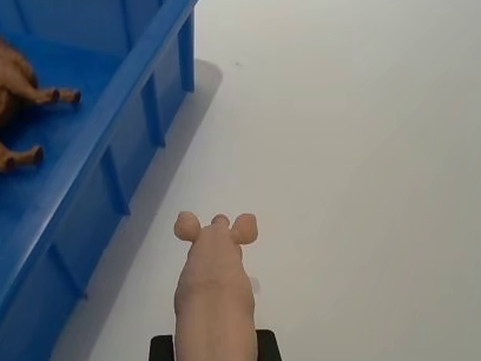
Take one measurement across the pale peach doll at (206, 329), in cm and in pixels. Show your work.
Physical span ≈ 2.7 cm
Endpoints: (175, 329), (255, 329)
Span in pixels = 255 − 175 = 80 px
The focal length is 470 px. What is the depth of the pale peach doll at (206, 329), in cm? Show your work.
Distance from the camera = focal length × physical span ÷ span in pixels = 470 × 2.7 ÷ 80 = 15.9 cm
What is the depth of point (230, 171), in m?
0.247
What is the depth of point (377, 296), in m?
0.208
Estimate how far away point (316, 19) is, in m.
0.318
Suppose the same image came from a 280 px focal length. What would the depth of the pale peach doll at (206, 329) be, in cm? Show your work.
Distance from the camera = focal length × physical span ÷ span in pixels = 280 × 2.7 ÷ 80 = 9.4 cm
